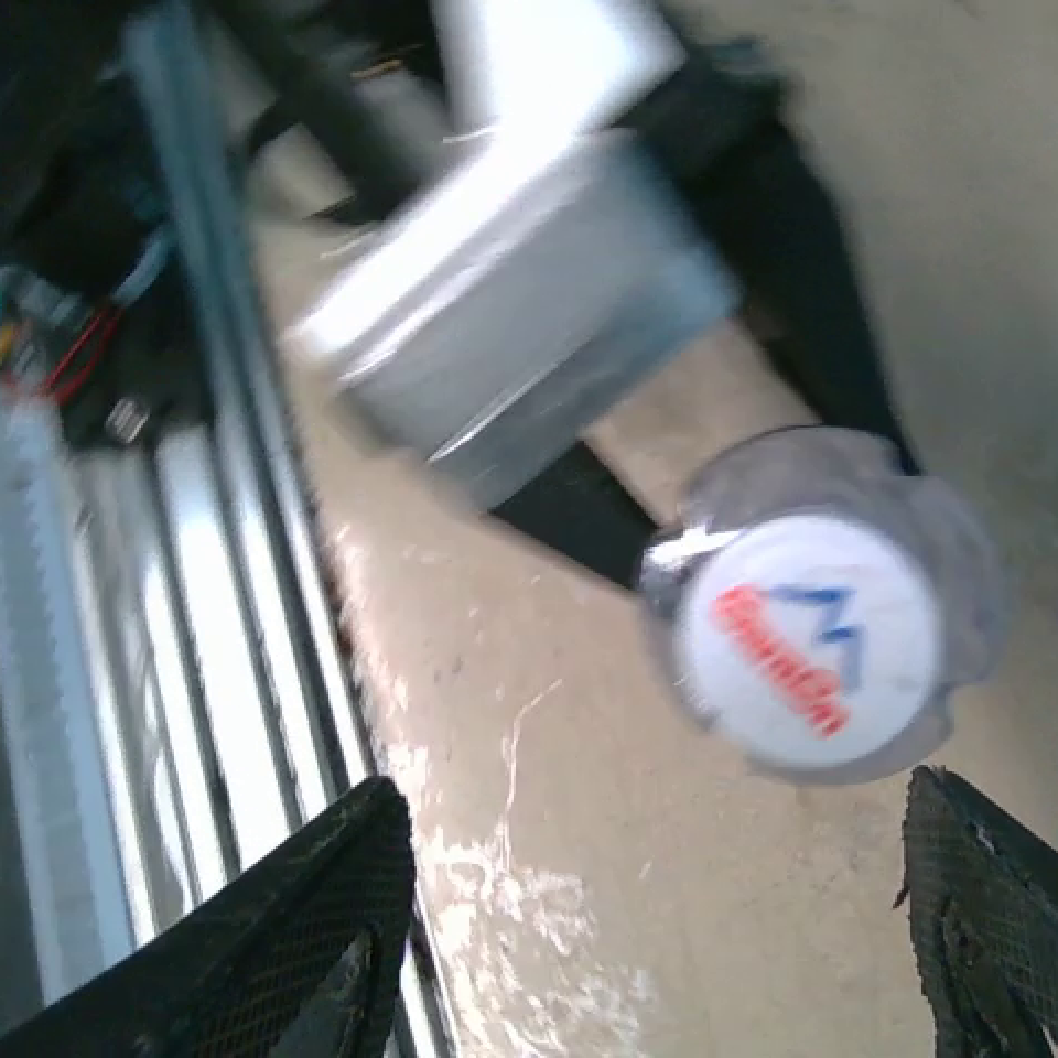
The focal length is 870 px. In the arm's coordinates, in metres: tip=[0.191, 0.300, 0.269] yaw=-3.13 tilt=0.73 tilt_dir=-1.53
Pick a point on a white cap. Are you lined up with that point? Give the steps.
White cap: pixel (810, 638)
Spot straight below the gripper: (681, 760)
Offset right in the image ~ 0.018 m
Offset up in the image ~ 0.020 m
Image right, in the arm's axes = (cos(yaw), sin(yaw)) = (cos(-3.13), sin(-3.13)) = (-1.000, -0.012)
Image up, in the arm's axes = (-sin(yaw), cos(yaw)) = (0.012, -1.000)
Move = offset right * image right + offset up * image up = 0.018 * (-1.000, -0.012) + 0.020 * (0.012, -1.000) = (-0.018, -0.020) m
Target = tip + move = (0.191, 0.300) + (-0.018, -0.020) = (0.173, 0.280) m
Length of the move = sqrt((-0.018)**2 + (-0.020)**2) = 0.027 m
Lined up (within 0.02 m)? 0.027 >= 0.02, so no
